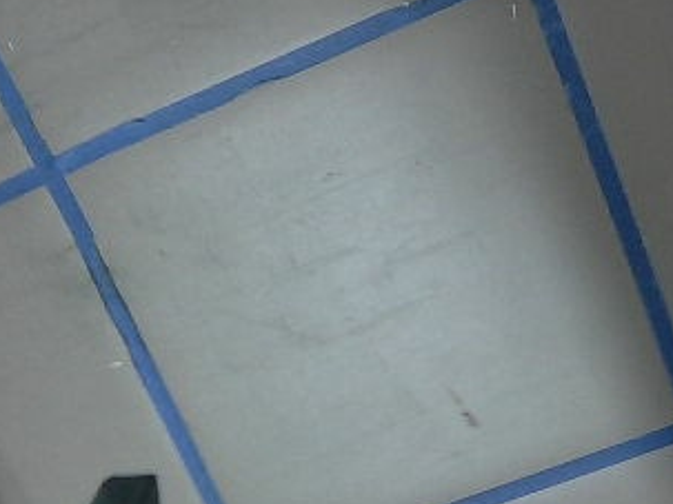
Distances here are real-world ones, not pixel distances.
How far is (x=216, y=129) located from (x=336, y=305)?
0.327 ft

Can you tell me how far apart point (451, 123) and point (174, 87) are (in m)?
0.13

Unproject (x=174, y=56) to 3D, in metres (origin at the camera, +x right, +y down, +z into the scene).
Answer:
(-0.072, -0.088, 0.470)

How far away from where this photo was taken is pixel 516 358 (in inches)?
19.53

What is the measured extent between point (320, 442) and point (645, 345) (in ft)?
0.54

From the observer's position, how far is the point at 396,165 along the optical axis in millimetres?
474

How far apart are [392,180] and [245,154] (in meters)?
0.07

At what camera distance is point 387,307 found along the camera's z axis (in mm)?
495

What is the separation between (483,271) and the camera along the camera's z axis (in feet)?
1.59

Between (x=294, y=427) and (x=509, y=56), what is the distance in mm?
208

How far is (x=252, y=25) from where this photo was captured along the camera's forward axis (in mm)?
462

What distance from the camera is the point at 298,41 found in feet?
1.52

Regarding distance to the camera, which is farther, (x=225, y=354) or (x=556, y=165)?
(x=225, y=354)

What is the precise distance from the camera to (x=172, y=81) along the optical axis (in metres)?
0.47

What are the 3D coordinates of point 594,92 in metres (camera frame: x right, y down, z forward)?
(0.115, -0.071, 0.456)

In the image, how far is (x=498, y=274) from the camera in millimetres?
485

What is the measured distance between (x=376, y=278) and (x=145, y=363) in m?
0.12

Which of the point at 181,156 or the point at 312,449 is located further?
the point at 312,449

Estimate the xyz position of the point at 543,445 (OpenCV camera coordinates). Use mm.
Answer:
(102, 95, 508)

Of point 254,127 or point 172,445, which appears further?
point 172,445

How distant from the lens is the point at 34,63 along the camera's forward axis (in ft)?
1.56
